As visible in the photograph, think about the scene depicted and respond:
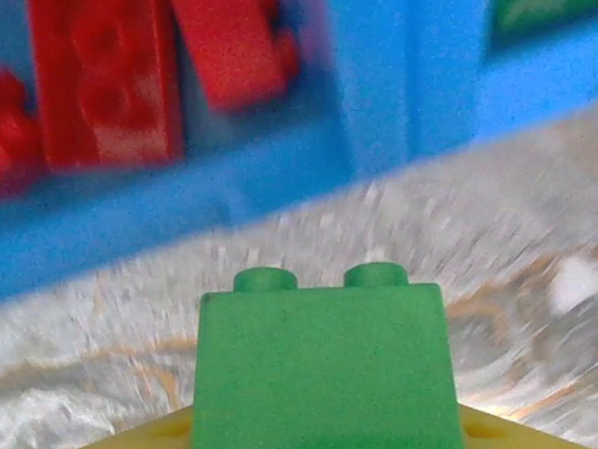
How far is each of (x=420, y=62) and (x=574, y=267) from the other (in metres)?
0.115

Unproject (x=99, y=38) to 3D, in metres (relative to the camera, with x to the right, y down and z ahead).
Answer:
(-0.052, -0.048, 0.147)

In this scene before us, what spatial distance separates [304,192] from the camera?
0.379 feet

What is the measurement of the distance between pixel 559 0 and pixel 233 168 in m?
0.099

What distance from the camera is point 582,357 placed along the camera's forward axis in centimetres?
17.7

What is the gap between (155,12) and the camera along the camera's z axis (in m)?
0.145

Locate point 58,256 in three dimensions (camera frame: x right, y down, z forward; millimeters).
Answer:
(-49, 6, 117)

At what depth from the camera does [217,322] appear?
0.246 ft

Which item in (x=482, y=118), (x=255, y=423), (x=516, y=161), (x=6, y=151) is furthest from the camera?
(x=516, y=161)

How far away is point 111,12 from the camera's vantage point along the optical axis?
0.145 metres

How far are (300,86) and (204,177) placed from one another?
0.145 feet

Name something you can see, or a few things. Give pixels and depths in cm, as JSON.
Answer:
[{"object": "green brick", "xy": [331, 418], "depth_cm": 6.9}]

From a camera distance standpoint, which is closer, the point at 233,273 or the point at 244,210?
the point at 244,210

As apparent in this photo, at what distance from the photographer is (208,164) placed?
0.114m

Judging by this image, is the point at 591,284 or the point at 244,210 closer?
the point at 244,210

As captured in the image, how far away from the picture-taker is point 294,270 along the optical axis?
0.174 m

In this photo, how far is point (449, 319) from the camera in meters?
0.175

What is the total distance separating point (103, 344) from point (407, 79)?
130 millimetres
